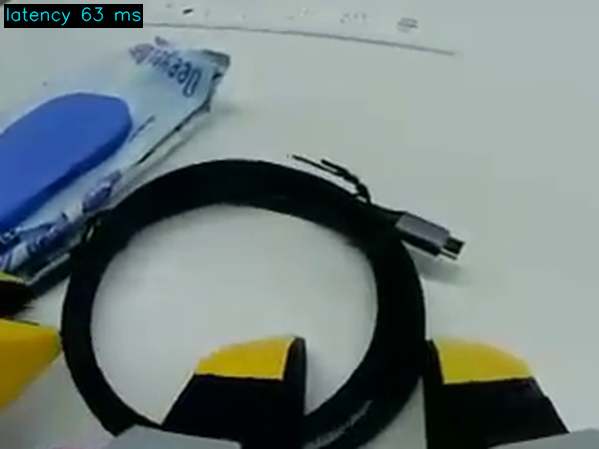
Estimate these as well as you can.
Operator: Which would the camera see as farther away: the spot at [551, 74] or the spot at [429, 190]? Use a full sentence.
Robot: Comparing how far the spot at [551, 74] and the spot at [429, 190] are from the camera, the farther is the spot at [551, 74].
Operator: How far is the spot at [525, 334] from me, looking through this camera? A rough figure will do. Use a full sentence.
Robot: The scene depth at the spot at [525, 334] is 12 centimetres.
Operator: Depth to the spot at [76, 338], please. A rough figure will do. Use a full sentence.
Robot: The distance between the lens and the spot at [76, 338] is 13 centimetres.
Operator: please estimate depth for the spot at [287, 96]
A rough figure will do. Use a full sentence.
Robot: The spot at [287, 96] lies at roughly 22 centimetres from the camera.
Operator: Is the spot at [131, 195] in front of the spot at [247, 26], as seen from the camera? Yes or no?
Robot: yes
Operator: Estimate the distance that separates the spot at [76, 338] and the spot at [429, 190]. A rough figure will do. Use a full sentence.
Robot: In the real scene, the spot at [76, 338] and the spot at [429, 190] are separated by 15 centimetres, point to point.
